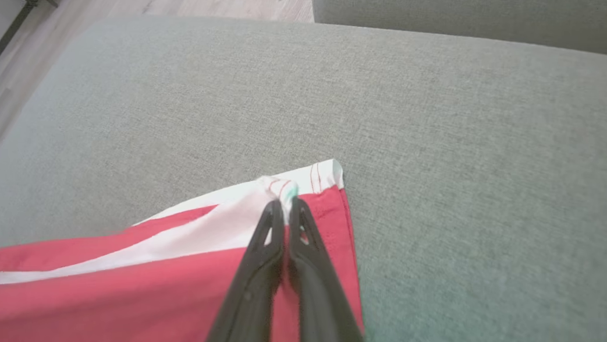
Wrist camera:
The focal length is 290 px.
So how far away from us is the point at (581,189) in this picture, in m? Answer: Looks like 0.153 metres.
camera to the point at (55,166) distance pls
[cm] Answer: The camera is 31.1 centimetres from the point at (55,166).
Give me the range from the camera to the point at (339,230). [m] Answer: It's roughly 0.172 metres from the lens.
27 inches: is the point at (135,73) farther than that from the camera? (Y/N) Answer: N
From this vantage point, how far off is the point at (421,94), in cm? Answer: Close to 20.6 centimetres.
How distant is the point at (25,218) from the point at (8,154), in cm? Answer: Somewhere around 16.3 centimetres.
